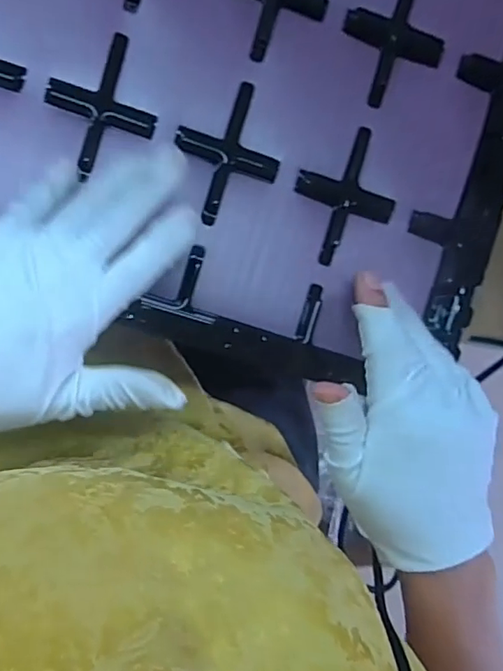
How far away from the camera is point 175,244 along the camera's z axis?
0.969 ft

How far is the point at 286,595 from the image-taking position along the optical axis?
0.770 feet

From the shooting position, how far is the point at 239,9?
0.353m

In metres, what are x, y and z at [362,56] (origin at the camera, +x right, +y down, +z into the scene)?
(0.064, -0.176, 0.379)

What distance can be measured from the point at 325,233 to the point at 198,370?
0.620 ft

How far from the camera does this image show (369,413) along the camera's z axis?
0.318m

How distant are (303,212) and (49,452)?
24.6 cm

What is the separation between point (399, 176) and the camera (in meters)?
0.387

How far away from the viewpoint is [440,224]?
0.399 m

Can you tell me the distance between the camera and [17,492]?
0.734ft

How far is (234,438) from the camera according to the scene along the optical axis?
1.451 feet

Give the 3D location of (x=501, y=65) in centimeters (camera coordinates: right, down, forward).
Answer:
(15.6, -17.4, 40.5)

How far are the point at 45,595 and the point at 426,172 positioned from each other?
13.57 inches

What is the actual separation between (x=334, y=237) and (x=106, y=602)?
0.857 ft

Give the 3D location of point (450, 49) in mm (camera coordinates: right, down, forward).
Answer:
(122, -183, 396)

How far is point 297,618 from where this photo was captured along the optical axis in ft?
0.751
